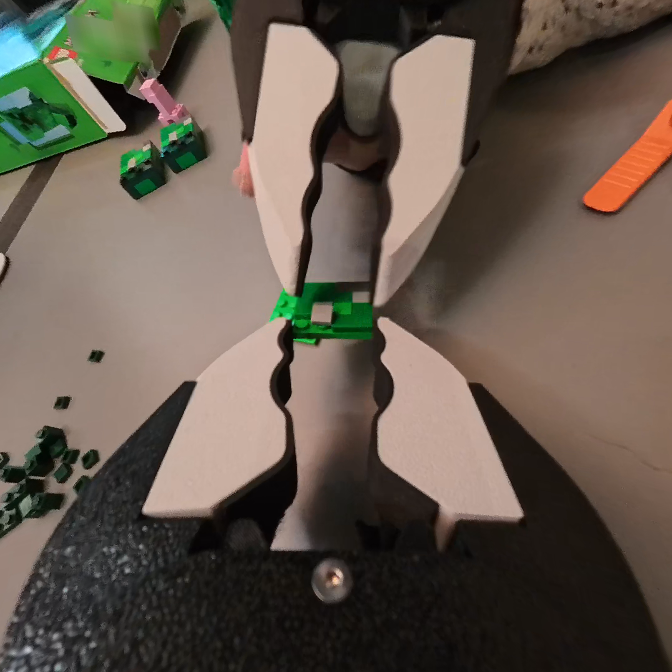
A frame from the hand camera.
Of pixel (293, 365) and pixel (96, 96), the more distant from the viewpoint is pixel (96, 96).
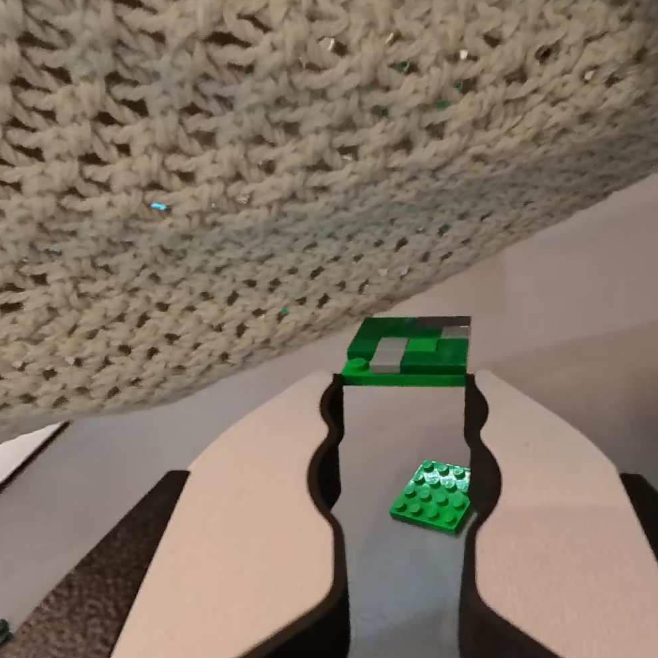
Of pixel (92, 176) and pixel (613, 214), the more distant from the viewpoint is pixel (613, 214).
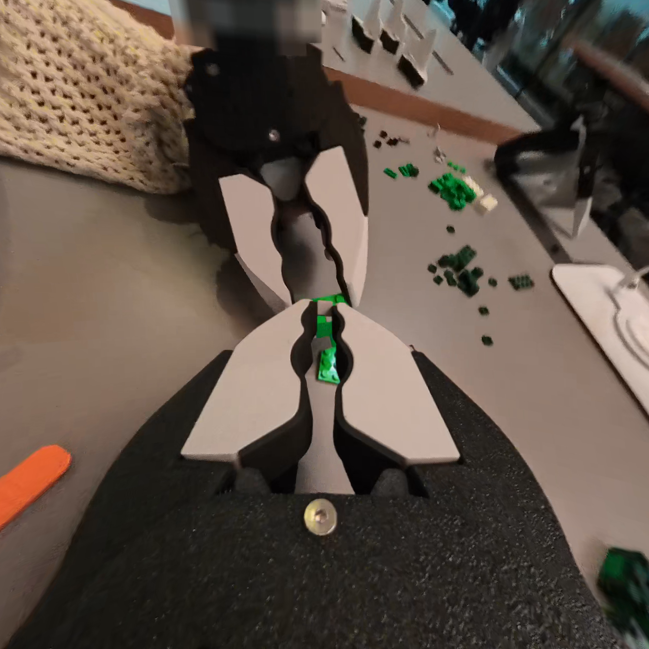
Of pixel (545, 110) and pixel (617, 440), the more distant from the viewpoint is pixel (545, 110).
